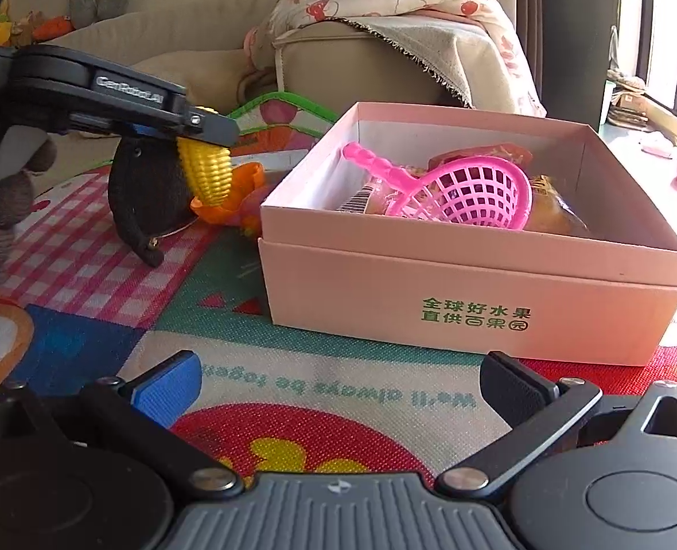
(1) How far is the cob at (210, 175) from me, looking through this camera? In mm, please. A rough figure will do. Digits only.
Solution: 244
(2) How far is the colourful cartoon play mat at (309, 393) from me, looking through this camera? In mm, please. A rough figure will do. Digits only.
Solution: 185
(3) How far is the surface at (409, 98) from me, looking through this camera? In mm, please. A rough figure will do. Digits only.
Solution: 432
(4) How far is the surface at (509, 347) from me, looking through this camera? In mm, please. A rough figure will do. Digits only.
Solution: 188
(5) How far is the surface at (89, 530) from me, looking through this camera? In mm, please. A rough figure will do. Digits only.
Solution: 40
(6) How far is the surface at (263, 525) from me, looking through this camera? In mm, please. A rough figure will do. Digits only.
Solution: 46
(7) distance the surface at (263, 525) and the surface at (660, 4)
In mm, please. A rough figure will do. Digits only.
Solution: 4017
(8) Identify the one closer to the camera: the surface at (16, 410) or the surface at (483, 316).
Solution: surface at (16, 410)
